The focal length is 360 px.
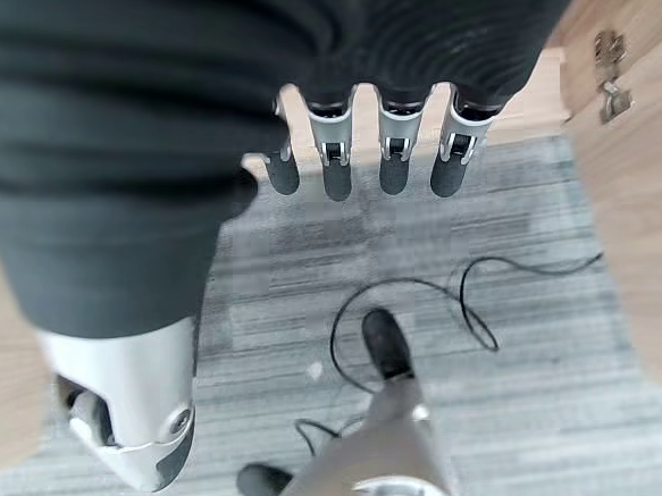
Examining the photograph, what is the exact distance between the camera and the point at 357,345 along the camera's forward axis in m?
0.626

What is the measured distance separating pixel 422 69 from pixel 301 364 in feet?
1.978

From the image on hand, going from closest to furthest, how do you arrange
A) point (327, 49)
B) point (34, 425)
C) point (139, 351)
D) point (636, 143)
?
1. point (327, 49)
2. point (139, 351)
3. point (636, 143)
4. point (34, 425)

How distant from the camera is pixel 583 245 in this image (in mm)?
626

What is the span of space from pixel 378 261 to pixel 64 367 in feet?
1.864

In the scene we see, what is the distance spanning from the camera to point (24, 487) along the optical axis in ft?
2.036

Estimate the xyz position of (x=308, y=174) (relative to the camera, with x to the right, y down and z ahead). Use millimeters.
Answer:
(-41, -130, 649)

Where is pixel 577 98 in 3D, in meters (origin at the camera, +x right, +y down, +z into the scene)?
(0.357, -0.216, 0.547)

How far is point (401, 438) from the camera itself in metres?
0.290

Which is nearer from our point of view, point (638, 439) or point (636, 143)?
point (636, 143)

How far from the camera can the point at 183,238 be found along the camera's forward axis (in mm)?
75

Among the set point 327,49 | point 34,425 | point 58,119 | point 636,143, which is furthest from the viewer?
point 34,425

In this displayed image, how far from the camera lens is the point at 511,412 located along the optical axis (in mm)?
608

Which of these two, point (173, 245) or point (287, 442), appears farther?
point (287, 442)

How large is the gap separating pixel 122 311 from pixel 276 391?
0.597 m

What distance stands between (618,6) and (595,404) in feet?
1.922

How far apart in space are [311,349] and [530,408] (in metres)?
0.389

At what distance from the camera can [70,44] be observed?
43 millimetres

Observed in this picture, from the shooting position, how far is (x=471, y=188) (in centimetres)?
64.1

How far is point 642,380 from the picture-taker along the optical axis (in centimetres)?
60.4

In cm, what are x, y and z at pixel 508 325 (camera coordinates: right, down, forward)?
(30.5, 13.4, 62.0)

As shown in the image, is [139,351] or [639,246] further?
[639,246]

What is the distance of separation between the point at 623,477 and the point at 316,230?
0.677 meters
